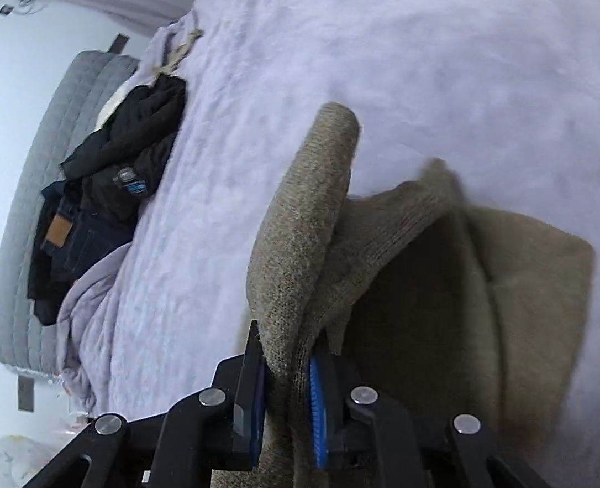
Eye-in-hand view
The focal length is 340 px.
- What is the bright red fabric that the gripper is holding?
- It's brownish-olive, not red.
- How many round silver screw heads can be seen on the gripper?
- There are four round silver screw heads on the gripper.
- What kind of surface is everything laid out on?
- Things are lying on a soft, pale lavender cover, which looks like bedding.
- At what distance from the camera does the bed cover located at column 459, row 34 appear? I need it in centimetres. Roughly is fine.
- Roughly 19 centimetres from the viewpoint.
